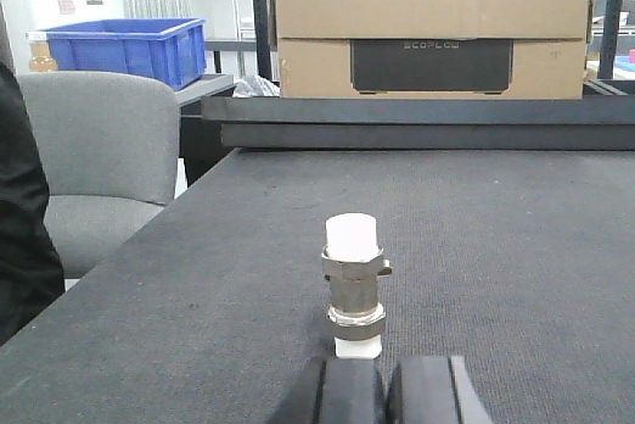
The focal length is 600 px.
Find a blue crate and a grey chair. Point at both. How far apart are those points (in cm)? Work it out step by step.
Blue crate: pixel (121, 48), depth ≈ 143.5 cm
Grey chair: pixel (90, 155), depth ≈ 115.2 cm
Offset in the image plane ≈ 29.3 cm
Depth offset = 143.5 − 115.2 = 28.3 cm
Total distance = √(offset in the image plane² + depth offset²) = √(29.3² + 28.3²) = 40.7 cm
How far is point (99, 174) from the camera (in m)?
1.158
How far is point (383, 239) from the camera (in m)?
0.591
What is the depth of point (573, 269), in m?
0.521
